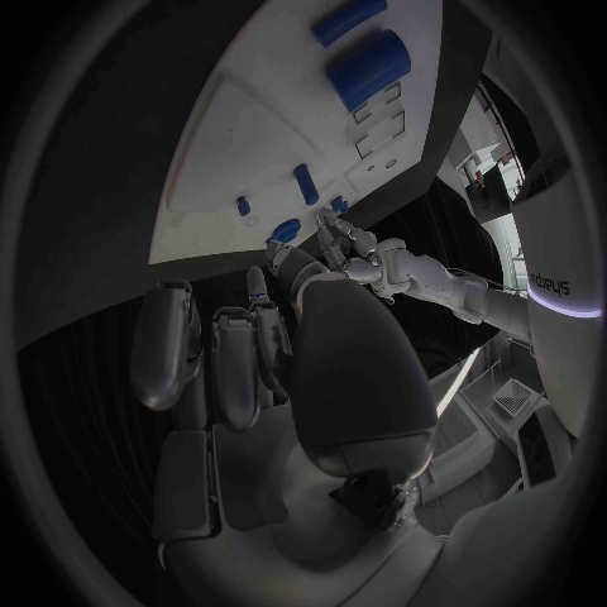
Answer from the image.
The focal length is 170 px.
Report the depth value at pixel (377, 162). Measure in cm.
23.4 cm from the camera.
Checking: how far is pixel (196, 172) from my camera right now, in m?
Roughly 0.107 m from the viewpoint.
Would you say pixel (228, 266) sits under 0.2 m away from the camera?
Nope.
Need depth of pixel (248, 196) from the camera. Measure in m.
0.175 m.
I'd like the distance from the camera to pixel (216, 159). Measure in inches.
Its depth is about 4.3 in.
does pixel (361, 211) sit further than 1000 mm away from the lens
Nope.
